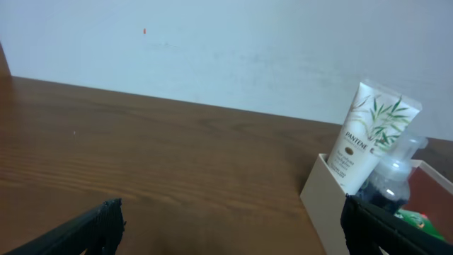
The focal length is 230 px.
1. The box at pixel (323, 195), left of the hand or right of it? Return JSON.
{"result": "right"}
2. Find the left/right offset of the tube at pixel (384, 110) relative to the tips of the gripper. Measure in cm. Return JSON. Positive means right.
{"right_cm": 17.6}
3. How much more must the gripper move forward for its fingers to be level with the tube at pixel (384, 110), in cm? Return JSON.
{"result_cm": 16.8}
4. What's the along-axis gap between the gripper tips and the box at pixel (323, 195), in cm? Return JSON.
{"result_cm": 17.7}
